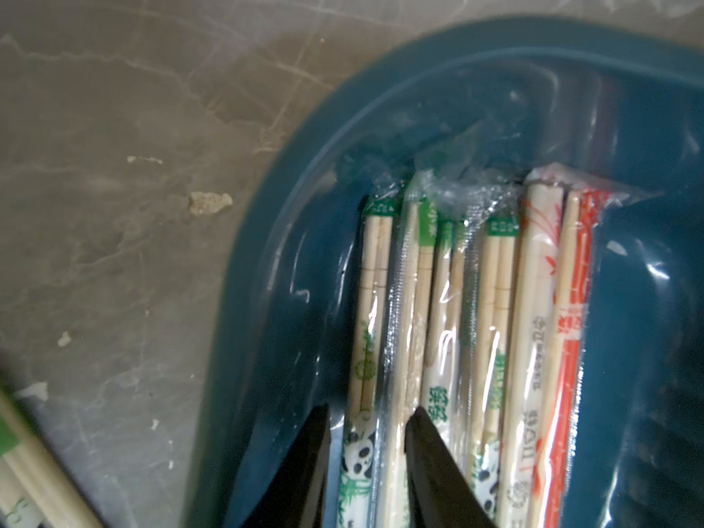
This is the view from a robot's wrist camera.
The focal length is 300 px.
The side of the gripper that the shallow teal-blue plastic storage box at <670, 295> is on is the right.
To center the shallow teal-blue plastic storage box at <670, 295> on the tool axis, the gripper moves 11.8 centimetres right and 2.5 centimetres up.
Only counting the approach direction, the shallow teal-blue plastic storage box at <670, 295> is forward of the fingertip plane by 3.2 centimetres.
